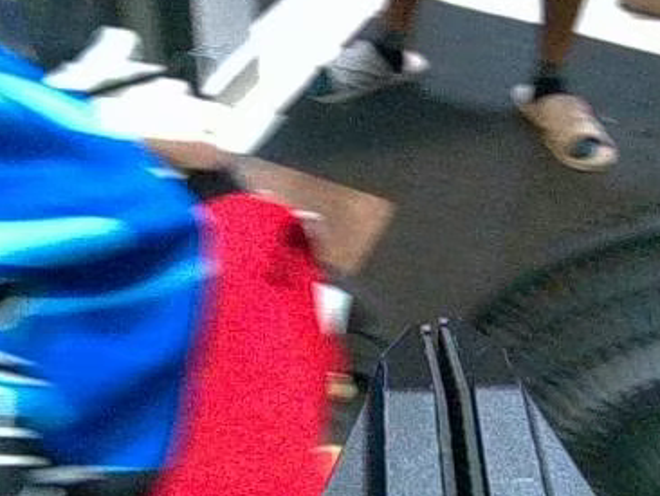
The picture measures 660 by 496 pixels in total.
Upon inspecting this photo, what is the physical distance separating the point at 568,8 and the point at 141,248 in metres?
1.177

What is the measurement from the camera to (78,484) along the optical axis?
0.541ft

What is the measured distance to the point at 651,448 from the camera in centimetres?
33.8

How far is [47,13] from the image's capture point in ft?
0.909

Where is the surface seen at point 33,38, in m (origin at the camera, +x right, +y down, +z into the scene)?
(-0.104, -0.073, 0.262)

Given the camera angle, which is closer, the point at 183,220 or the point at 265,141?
the point at 183,220

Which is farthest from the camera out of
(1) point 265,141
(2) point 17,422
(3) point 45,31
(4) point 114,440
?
(1) point 265,141

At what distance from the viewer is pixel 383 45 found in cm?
139.8

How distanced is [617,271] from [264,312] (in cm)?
16.6

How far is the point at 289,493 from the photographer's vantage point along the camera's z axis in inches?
8.25

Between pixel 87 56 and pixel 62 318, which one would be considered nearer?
pixel 62 318

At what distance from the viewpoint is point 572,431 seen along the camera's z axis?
1.145ft

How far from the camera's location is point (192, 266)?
21.5 centimetres

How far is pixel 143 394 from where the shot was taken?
198mm

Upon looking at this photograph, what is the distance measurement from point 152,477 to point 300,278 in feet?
0.305

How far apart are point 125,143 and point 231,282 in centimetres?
5.3

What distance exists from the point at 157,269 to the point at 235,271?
0.115 feet

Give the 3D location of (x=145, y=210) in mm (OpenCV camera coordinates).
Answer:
(-51, -10, 204)

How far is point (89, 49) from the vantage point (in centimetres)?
28.2

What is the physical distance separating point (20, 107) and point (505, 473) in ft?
0.549

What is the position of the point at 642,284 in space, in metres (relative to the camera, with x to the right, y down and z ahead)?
(0.136, 0.016, 0.313)

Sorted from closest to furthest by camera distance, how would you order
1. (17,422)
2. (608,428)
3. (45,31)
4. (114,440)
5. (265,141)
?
(17,422) < (114,440) < (45,31) < (608,428) < (265,141)

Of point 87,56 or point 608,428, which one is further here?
point 608,428
